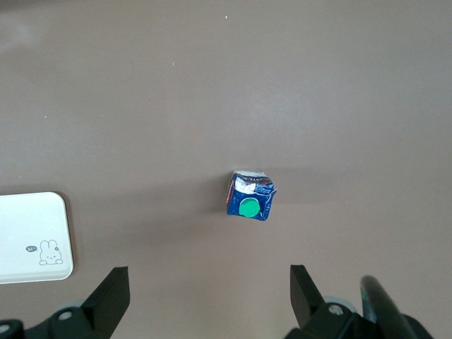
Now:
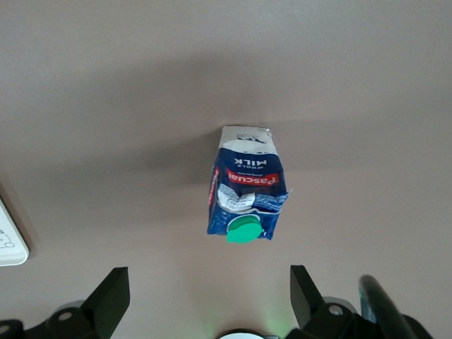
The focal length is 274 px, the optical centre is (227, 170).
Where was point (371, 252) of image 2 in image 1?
[347, 276]
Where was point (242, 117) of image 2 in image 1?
[246, 164]
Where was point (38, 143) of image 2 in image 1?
[107, 178]
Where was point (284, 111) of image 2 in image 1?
[274, 161]
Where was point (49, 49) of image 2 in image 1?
[132, 119]
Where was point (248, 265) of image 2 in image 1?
[248, 288]
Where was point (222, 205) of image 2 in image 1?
[237, 188]
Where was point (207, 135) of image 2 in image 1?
[223, 175]
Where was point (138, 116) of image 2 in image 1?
[178, 161]
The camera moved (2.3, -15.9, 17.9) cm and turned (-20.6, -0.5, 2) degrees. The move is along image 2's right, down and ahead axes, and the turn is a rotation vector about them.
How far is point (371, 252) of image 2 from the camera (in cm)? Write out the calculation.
Same point in image 1: (347, 276)
Lens distortion: small
Corrected for the turn = (347, 276) rotated by (20.6, 0.5, -2) degrees = (344, 169)
Parallax in y = 169 − 252 = -83 px
Pixels from centre = 169 − 170 = -1 px
Depth = (focal length × move down − pixels from centre × move ahead) ÷ parallax = (274 × (-15.9) − (-1) × 17.9) ÷ (-83) = (-4356.6 − (-17.9)) ÷ (-83) = -4338.7 ÷ (-83) = 52.3 cm
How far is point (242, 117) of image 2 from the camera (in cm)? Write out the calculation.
Same point in image 1: (246, 164)
Lens distortion: small
Corrected for the turn = (246, 164) rotated by (20.6, 0.5, -2) degrees = (248, 59)
Parallax in y = 59 − 117 = -58 px
Pixels from centre = 59 − 170 = -111 px
Depth = (focal length × move down − pixels from centre × move ahead) ÷ parallax = (274 × (-15.9) − (-111) × 17.9) ÷ (-58) = (-4356.6 − (-1986.9)) ÷ (-58) = -2369.7 ÷ (-58) = 40.9 cm
